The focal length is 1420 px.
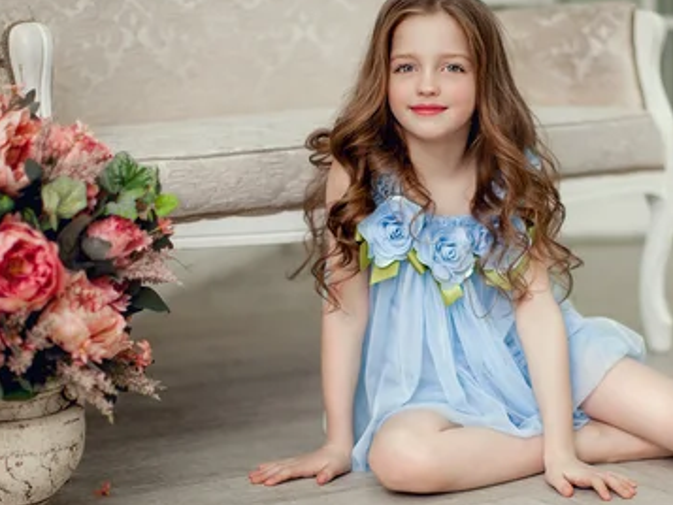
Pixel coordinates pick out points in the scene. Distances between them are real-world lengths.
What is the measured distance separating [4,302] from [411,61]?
68 centimetres

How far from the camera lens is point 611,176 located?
2.74 m

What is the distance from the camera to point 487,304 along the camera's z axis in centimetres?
201

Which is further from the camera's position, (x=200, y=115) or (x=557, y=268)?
(x=200, y=115)

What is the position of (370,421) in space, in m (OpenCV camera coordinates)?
(0.05, 0.24, 2.03)

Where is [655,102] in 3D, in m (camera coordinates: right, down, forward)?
(0.64, -0.30, 2.83)

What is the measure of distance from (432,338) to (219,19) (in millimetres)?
1080

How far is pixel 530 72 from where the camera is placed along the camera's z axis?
297cm

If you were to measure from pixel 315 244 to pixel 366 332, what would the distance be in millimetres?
150

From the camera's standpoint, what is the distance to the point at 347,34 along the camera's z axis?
2930mm

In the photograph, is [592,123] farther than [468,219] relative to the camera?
Yes

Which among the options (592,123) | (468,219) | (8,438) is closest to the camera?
(8,438)

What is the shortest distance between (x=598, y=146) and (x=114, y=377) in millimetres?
1255

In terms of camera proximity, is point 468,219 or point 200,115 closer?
point 468,219

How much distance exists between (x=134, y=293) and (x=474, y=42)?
579 mm

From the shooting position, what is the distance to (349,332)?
79.1 inches

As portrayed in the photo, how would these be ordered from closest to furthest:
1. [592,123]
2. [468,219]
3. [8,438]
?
[8,438]
[468,219]
[592,123]

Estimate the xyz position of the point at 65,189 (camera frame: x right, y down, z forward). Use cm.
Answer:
(-31, -7, 164)

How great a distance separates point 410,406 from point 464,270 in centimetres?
20

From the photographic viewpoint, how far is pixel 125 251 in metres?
1.69

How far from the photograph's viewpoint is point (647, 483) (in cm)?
189

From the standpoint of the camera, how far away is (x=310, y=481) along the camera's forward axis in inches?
77.5

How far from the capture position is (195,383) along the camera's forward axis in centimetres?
268
